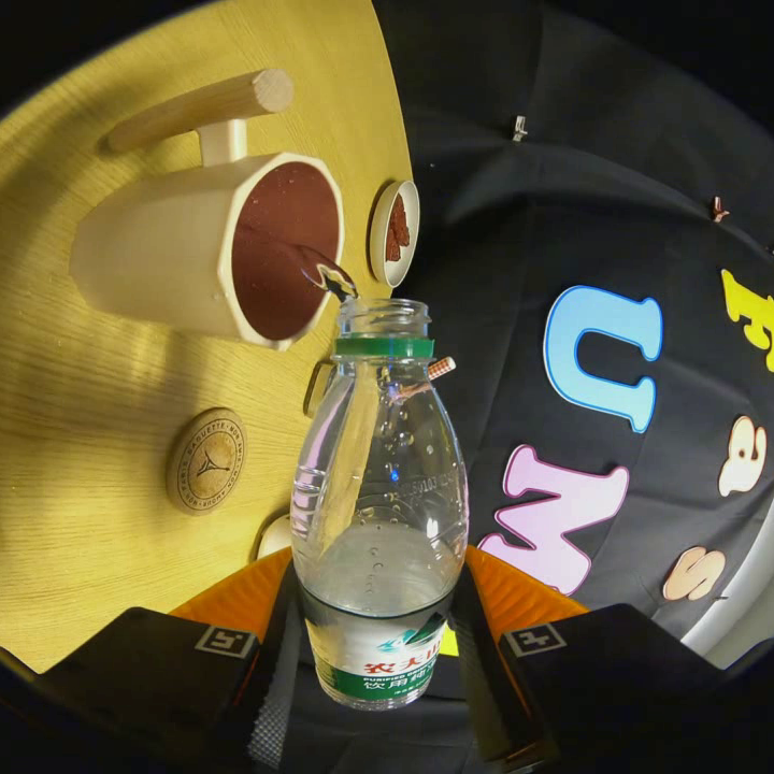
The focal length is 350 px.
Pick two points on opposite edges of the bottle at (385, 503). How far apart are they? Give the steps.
Real size ≈ 5.4 cm
Edge pixels: (291, 503), (467, 503)
Size in pixels = 467 - 291 = 176 px
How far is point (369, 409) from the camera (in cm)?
9.8
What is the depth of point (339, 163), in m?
0.372
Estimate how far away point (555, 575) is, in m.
0.587
